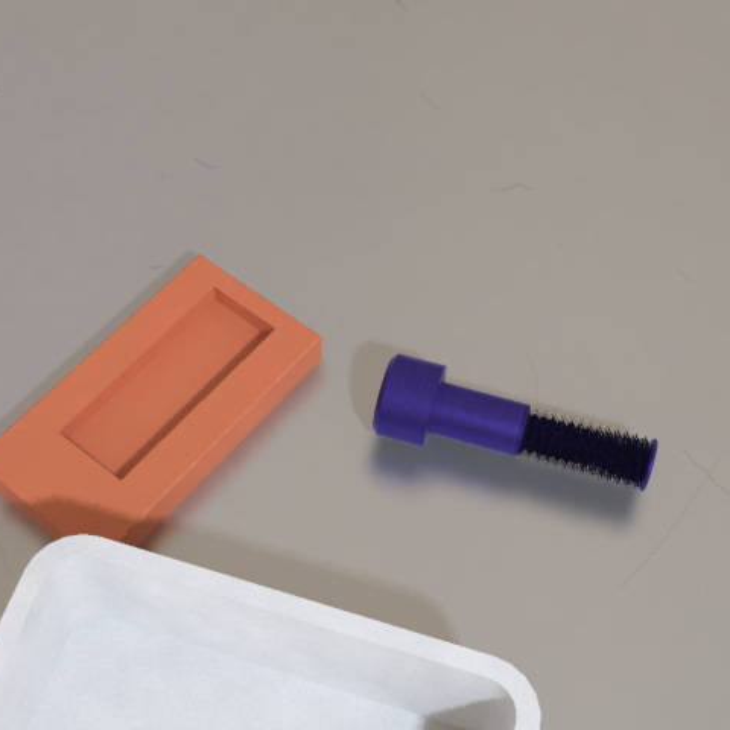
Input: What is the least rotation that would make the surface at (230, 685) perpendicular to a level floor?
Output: Around 90°
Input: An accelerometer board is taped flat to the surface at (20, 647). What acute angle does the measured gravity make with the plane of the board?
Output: Around 1°
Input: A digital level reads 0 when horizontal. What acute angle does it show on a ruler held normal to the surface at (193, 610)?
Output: Around 0°
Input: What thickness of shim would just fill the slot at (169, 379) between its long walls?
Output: Around 2.5 cm
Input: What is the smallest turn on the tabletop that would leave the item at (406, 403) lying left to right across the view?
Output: Around 17°
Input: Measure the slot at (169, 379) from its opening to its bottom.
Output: Around 0.7 cm
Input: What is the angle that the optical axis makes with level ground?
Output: Around 57°
